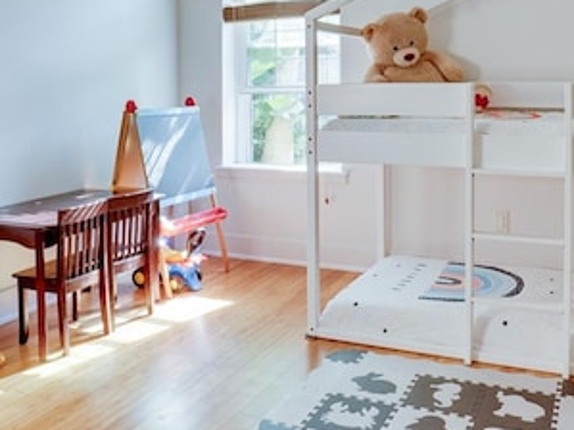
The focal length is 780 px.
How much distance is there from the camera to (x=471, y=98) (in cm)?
309

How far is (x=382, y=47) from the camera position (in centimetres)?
401

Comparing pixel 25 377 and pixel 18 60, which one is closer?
pixel 25 377

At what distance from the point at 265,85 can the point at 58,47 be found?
1398 mm

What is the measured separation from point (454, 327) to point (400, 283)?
0.61 meters

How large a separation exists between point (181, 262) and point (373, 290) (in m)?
1.20

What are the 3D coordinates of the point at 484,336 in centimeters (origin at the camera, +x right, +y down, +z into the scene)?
(83, 51, 325)

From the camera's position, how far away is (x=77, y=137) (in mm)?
4378

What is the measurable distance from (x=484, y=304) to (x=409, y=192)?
137 centimetres

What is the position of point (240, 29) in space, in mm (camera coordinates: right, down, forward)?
(-299, -1208, 5147)

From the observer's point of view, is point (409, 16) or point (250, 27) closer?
point (409, 16)

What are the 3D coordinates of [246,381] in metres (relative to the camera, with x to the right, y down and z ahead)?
(-0.16, 0.66, 3.09)

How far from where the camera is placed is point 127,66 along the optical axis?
4.77m

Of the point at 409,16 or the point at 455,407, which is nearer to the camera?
the point at 455,407

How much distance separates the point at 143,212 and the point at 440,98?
155 centimetres

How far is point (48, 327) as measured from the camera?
3.79 meters

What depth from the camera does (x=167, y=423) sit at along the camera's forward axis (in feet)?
8.93

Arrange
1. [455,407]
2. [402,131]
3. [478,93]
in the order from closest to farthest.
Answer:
[455,407] → [402,131] → [478,93]

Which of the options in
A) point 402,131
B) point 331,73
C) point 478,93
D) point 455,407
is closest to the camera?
point 455,407

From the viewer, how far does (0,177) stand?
3879mm

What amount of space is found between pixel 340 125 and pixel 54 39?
5.62ft

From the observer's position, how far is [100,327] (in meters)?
3.79

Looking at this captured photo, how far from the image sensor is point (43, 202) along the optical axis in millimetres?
3953
